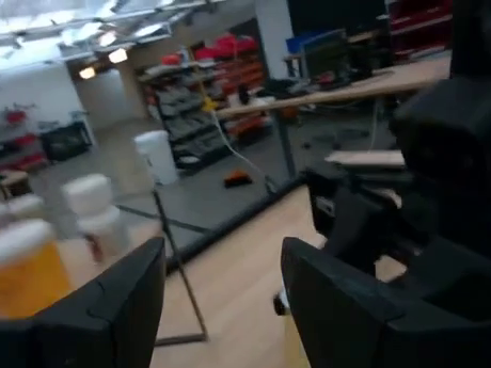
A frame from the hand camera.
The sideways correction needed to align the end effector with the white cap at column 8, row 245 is 11.0 centimetres left.
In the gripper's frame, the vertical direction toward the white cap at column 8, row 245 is down.
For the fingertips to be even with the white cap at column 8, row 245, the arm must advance 6.2 centimetres.
